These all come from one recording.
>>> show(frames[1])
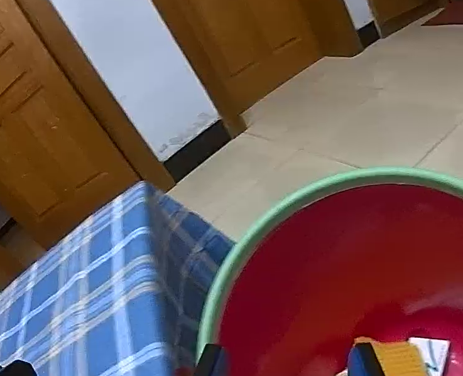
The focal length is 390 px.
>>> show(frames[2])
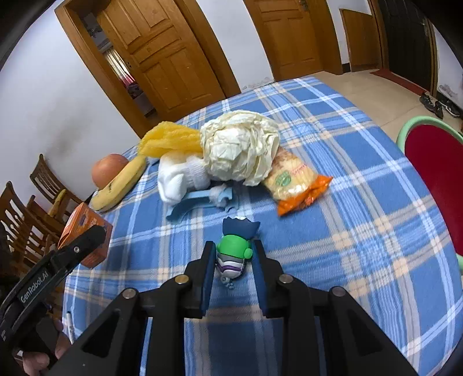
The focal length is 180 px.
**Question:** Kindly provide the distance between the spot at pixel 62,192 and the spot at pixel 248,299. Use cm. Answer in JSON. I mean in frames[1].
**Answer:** {"value_cm": 188}

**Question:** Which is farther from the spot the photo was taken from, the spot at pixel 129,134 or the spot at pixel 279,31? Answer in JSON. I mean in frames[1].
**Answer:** {"value": "spot at pixel 279,31"}

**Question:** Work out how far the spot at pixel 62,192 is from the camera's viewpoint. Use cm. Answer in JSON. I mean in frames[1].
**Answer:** {"value_cm": 194}

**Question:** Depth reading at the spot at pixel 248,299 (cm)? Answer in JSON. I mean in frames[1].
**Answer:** {"value_cm": 30}

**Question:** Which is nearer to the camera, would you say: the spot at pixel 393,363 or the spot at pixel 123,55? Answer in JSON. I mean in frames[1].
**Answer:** {"value": "spot at pixel 393,363"}

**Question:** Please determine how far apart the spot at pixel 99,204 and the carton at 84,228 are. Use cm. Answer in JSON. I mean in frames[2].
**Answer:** {"value_cm": 13}

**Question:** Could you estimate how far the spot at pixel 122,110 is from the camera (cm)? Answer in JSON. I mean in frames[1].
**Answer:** {"value_cm": 161}

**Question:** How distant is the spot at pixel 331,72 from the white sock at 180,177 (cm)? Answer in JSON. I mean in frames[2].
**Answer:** {"value_cm": 233}

